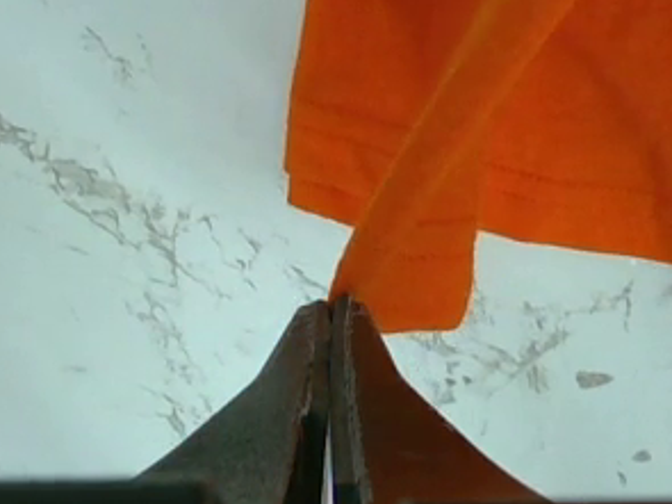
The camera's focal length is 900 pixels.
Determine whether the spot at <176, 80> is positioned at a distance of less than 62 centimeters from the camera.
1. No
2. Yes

2

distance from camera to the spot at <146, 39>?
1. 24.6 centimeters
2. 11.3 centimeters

1

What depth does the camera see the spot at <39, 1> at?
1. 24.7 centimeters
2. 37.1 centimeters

1

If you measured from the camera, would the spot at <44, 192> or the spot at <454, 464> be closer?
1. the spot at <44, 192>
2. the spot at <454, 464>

2

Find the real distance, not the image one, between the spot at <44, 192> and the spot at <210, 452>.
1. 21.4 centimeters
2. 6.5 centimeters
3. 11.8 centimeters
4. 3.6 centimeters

1

